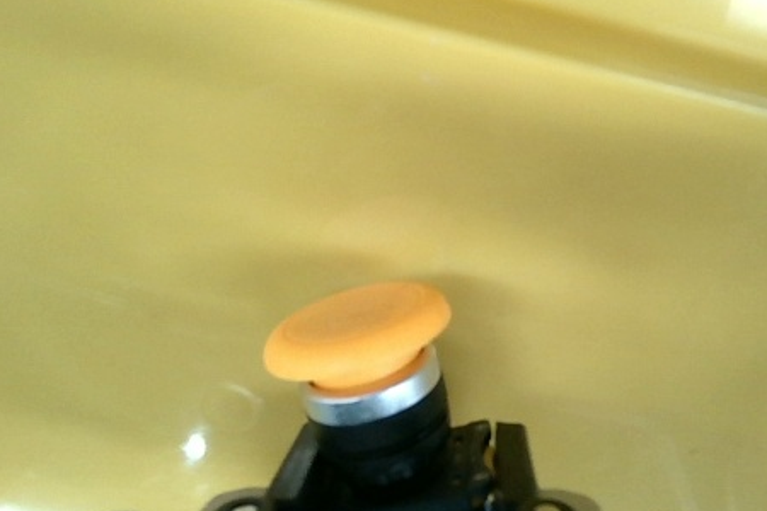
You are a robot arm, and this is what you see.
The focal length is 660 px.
Q1. Which half of the picture (right or left) would you mask so that the part of the yellow tray located at [236, 80] disappears?
A1. left

Q2. If a marble started at the yellow tray located at [236, 80] and rolled straight toward the right edge of the photo, would it cross the photo's centre line?
A2. yes

